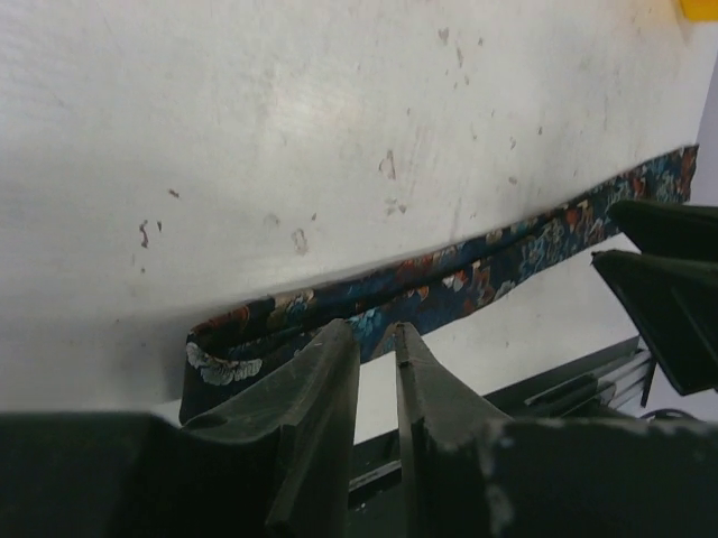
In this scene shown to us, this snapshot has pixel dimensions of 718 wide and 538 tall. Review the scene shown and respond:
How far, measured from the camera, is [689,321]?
0.223 meters

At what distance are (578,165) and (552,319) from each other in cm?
13.4

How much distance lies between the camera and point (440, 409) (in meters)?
0.079

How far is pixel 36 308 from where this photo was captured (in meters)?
0.144

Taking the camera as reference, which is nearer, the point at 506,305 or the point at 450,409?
the point at 450,409

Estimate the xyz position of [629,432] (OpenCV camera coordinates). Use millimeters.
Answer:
(19, 11, 32)

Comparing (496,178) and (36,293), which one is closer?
(36,293)

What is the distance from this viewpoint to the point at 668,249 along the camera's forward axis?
274 mm

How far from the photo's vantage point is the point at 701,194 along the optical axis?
690 mm

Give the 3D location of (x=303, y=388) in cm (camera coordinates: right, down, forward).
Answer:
(-1.0, 2.2, 9.1)

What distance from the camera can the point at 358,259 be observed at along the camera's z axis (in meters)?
0.231

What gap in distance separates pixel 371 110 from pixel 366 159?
0.85 inches

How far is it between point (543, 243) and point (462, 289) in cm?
10.0

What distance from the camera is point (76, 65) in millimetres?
138

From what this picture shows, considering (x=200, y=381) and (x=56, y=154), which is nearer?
(x=56, y=154)

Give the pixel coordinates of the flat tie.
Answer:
(456, 280)

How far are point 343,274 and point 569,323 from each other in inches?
12.23

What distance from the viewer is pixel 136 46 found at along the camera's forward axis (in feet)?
0.481
